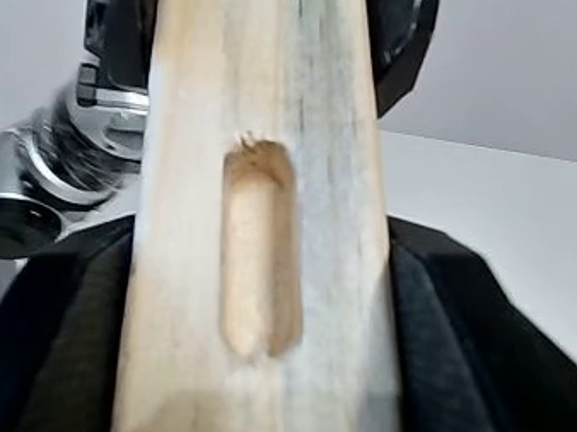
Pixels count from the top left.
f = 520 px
Prompt: What's the difference between how far the spot at pixel [11, 145] is and how far the spot at pixel [125, 33] is from the camera? [centimeters]
Response: Subtracting the depth of the spot at pixel [125, 33] from that of the spot at pixel [11, 145] gives 22.5 centimeters.

Prompt: camera to the spot at pixel [333, 431] distance pls
[centimeters]
Response: The camera sees the spot at pixel [333, 431] at a depth of 7.1 centimeters.

Prompt: Please compute the straight-line distance between the spot at pixel [268, 28] and the spot at pixel [125, 33]. [centimeters]
Response: A straight line from the spot at pixel [268, 28] to the spot at pixel [125, 33] would be 3.2 centimeters long.

